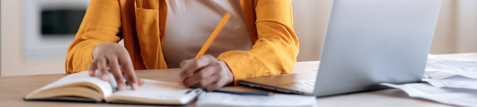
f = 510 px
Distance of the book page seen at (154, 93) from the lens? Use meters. Roughly 0.865 m.
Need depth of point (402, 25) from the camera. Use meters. About 0.933 m from the camera.
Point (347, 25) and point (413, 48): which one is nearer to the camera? Should be point (347, 25).
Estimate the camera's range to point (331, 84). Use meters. Depth: 0.875 m.
